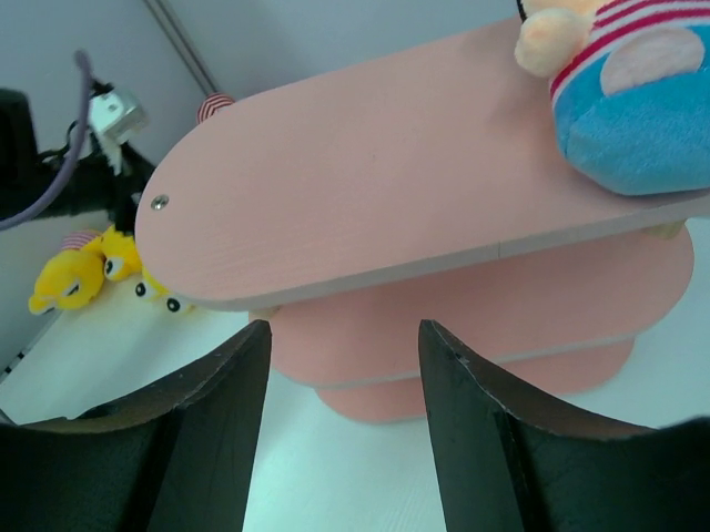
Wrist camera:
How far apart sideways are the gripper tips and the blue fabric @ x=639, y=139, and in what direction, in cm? 11.3 to the right
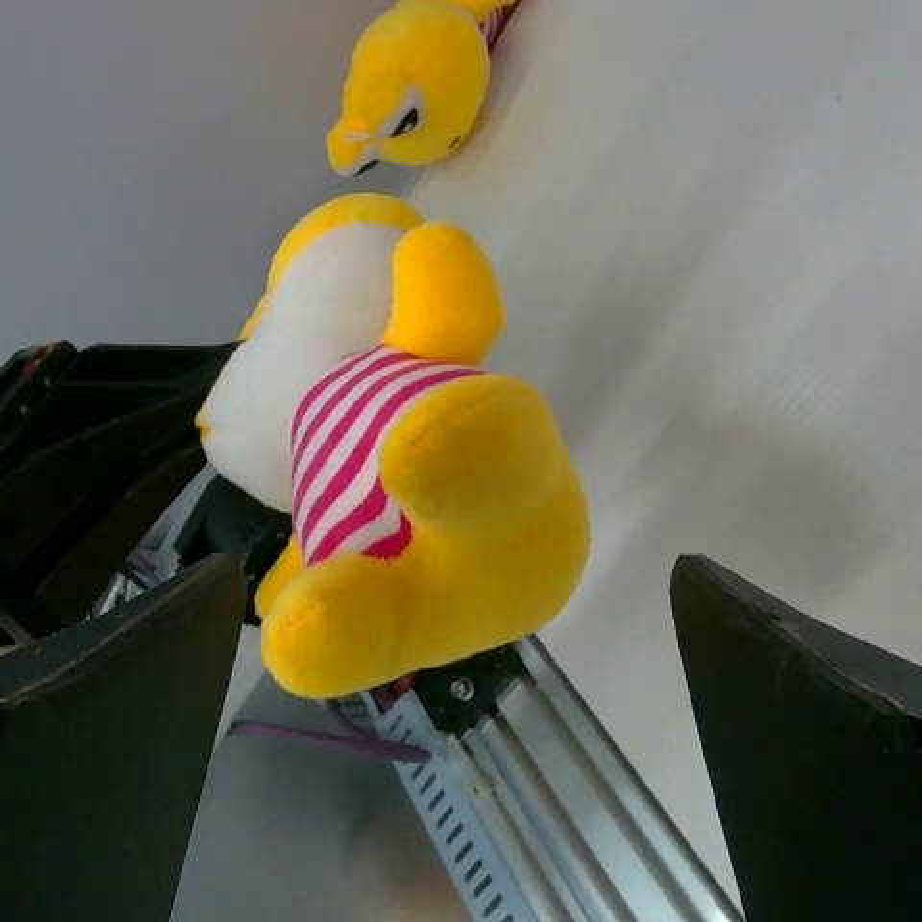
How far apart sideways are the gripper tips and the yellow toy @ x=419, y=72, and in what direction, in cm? 3.0 to the left
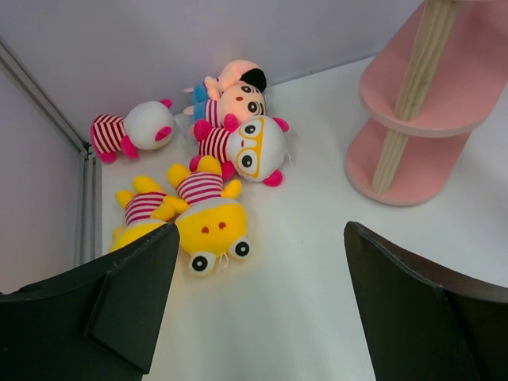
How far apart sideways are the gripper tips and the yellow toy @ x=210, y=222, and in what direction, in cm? 7.6 to the left
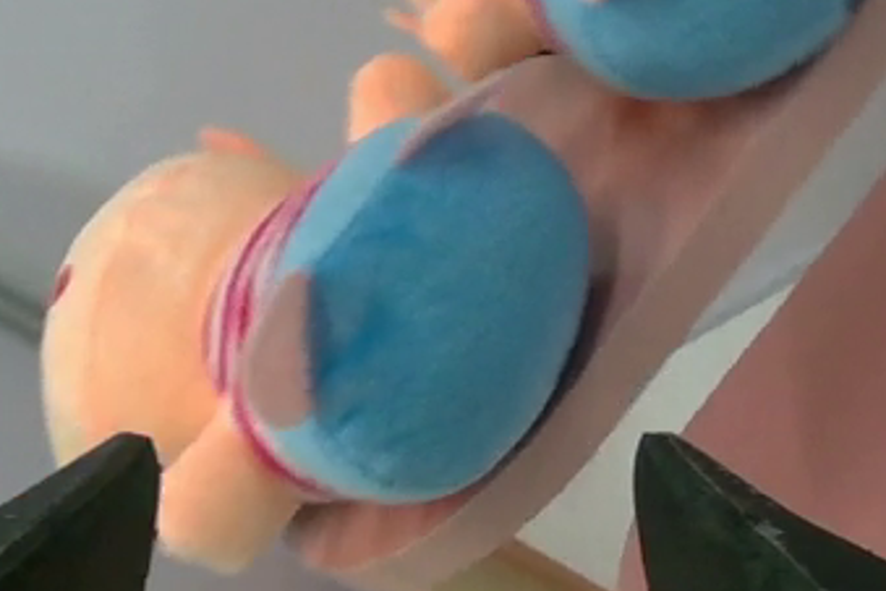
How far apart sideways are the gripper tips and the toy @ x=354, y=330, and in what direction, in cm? 0.9 to the left
